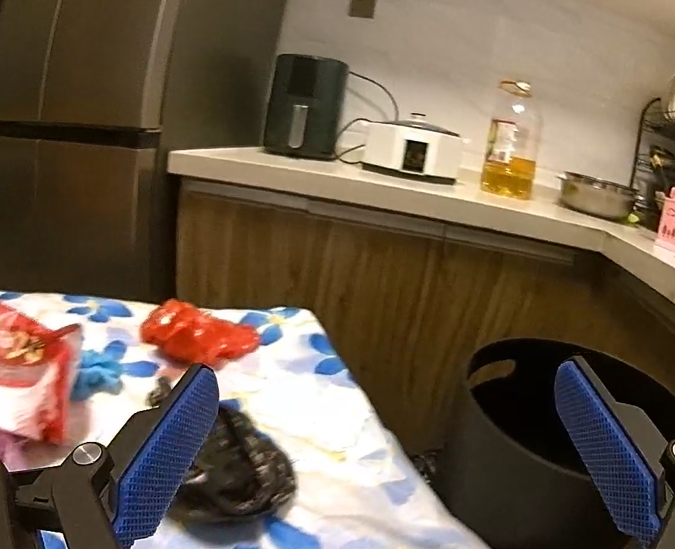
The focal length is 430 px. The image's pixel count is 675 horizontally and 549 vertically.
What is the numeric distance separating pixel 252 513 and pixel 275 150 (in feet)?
3.496

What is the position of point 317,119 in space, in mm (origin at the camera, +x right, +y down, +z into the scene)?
(-62, -437, 1136)

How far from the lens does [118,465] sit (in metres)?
0.073

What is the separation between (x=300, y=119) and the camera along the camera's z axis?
1096 mm

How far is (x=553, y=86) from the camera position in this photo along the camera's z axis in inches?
46.34

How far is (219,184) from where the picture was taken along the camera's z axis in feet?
2.985

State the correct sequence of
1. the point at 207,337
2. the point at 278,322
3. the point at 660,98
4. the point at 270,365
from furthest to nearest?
the point at 660,98
the point at 278,322
the point at 270,365
the point at 207,337

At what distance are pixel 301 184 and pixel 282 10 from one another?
821 millimetres

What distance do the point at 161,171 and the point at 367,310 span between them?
22.24 inches

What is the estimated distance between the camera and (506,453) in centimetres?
24.6

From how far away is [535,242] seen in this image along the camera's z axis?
814mm

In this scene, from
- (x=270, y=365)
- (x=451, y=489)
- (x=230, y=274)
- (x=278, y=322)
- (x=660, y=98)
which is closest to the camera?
(x=451, y=489)

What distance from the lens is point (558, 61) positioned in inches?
45.12

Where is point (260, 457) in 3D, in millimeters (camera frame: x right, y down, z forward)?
(-51, 116, 247)

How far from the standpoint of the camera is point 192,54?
0.853 meters

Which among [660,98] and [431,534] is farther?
[660,98]

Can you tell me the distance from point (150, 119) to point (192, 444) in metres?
0.869

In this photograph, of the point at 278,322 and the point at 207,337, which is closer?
the point at 207,337

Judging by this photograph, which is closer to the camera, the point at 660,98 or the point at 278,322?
the point at 278,322

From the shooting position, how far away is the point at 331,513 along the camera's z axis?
26.0 centimetres

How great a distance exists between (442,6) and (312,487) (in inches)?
56.12

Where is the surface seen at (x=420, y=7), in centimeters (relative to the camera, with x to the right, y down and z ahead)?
(25.8, -89.4, 119.1)

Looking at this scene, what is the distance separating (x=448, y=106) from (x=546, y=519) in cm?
128.5
